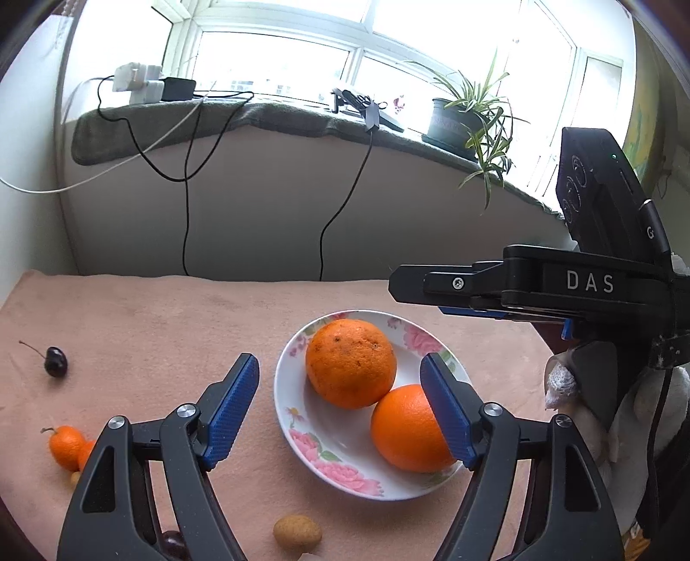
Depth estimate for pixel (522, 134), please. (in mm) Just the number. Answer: 1239
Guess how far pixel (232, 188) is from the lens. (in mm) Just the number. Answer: 347
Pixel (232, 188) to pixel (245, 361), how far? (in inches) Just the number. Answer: 12.6
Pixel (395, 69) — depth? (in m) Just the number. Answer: 0.886
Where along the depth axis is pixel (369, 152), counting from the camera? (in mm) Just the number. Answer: 348
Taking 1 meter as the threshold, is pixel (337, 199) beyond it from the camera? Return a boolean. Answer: false
